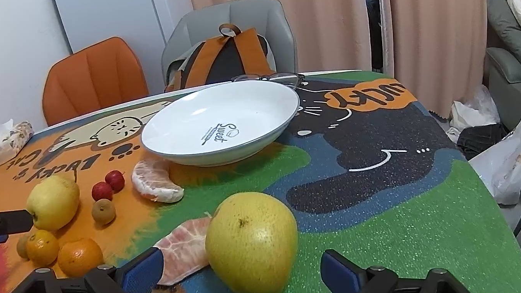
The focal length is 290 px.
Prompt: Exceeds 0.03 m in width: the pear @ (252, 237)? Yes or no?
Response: yes

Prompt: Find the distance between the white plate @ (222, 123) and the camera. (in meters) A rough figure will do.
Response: roughly 0.40 m

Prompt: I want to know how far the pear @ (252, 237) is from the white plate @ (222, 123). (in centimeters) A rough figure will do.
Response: roughly 26 cm

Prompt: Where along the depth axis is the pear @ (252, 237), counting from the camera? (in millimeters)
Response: roughly 166 mm

